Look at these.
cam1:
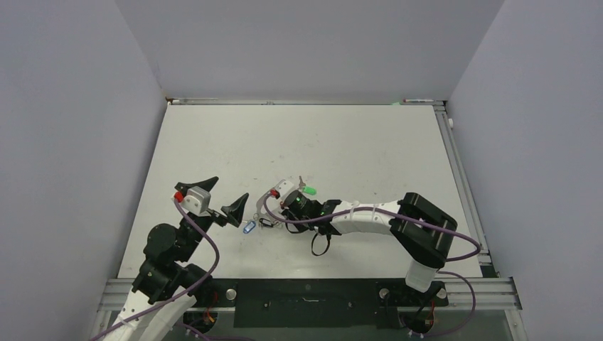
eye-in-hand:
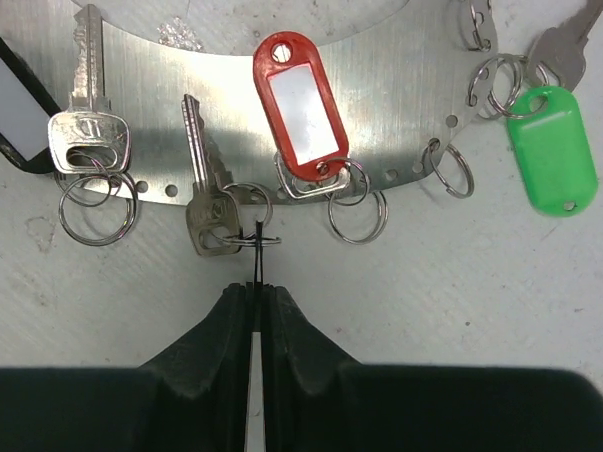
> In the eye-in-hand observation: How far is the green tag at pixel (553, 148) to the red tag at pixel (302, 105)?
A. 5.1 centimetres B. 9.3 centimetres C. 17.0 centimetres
B
